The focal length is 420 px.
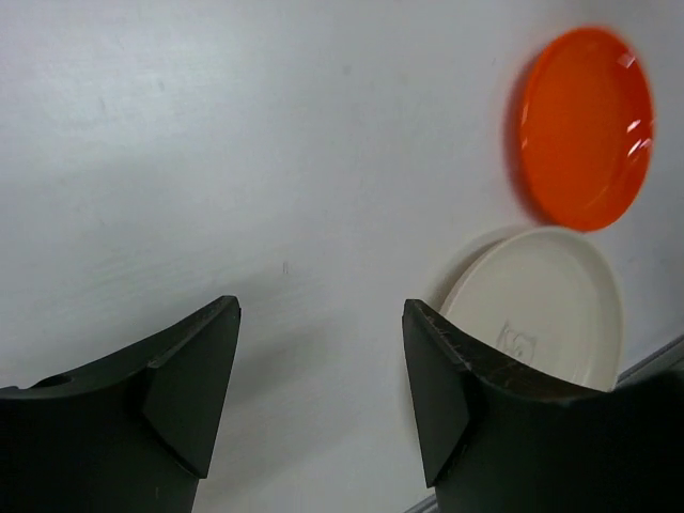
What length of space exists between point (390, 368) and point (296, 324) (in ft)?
0.255

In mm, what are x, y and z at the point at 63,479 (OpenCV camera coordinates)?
(-39, 32, 60)

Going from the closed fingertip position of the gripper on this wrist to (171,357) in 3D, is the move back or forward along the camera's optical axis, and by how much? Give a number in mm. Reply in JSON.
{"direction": "back", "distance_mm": 58}

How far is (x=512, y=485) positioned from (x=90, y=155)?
21.6cm

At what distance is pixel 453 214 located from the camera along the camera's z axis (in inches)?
11.64

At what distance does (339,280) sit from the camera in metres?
0.263

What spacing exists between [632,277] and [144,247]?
42.2cm

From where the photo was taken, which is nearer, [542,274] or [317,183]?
[317,183]

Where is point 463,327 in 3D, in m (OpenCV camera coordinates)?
(0.096, 0.050, 0.310)

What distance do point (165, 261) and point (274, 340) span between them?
0.077 meters

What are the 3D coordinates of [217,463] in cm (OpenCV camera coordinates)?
(-6.8, 11.8, 24.3)

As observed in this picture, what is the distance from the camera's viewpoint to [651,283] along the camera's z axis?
410 millimetres

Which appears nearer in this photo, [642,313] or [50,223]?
[50,223]

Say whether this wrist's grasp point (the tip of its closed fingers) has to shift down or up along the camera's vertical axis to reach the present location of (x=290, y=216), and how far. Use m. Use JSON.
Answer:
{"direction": "up", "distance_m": 0.042}

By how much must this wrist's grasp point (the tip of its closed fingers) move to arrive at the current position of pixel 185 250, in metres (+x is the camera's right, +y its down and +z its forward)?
(-0.074, -0.022, 0.073)

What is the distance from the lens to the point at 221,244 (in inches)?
9.07

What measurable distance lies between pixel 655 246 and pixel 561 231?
15.3cm

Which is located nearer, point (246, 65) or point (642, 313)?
point (246, 65)

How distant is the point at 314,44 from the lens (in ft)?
0.789

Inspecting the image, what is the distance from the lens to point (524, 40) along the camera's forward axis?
307 millimetres

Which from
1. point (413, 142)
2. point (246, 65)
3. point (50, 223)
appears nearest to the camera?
point (50, 223)

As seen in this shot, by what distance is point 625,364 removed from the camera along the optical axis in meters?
0.407

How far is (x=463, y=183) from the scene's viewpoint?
0.973 feet

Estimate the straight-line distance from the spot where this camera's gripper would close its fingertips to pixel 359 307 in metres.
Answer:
0.125

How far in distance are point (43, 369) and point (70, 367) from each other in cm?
1.1

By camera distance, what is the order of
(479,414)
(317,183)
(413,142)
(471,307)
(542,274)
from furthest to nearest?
1. (542,274)
2. (471,307)
3. (413,142)
4. (317,183)
5. (479,414)

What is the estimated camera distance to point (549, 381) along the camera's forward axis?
7.6 cm
